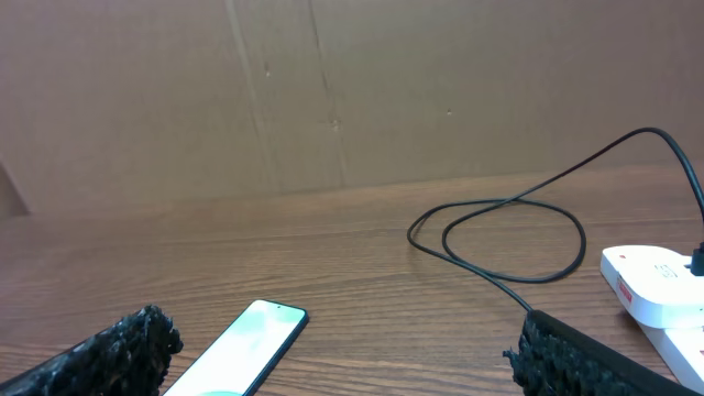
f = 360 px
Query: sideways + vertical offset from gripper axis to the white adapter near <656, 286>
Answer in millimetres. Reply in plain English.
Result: The alignment correction needed for the white adapter near <656, 286> in the gripper's own frame is 226 millimetres to the right and 98 millimetres down.
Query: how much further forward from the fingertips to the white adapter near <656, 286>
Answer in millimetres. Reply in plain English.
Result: The approach-axis offset between the TCP and the white adapter near <656, 286> is 140 millimetres.
